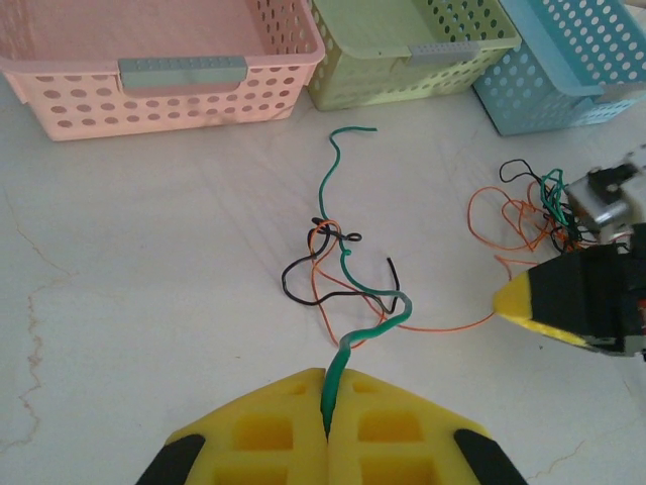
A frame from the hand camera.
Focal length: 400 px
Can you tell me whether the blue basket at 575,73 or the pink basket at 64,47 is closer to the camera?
The pink basket

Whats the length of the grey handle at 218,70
Roughly 7.8 cm

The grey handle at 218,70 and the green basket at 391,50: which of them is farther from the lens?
The green basket

